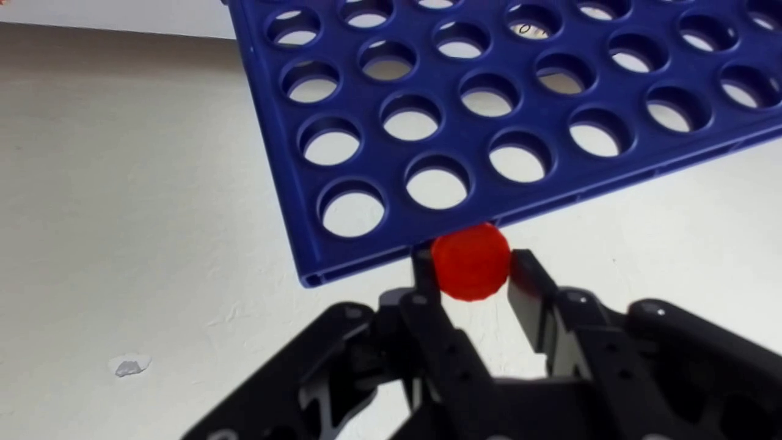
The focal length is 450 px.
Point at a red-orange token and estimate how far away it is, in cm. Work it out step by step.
Pixel: (471, 252)
Edges: (462, 230), (484, 298)
Apparent size = √((484 - 462)² + (298 - 230)²) = 71 px
True size ≈ 2.5 cm
Depth = focal length · true size / apparent size = 450 · 2.5 / 71 = 15.8 cm
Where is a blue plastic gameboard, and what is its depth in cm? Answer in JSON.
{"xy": [704, 43], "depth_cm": 20.5}
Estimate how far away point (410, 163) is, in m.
0.17
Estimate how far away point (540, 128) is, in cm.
18.0
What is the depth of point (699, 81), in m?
0.19
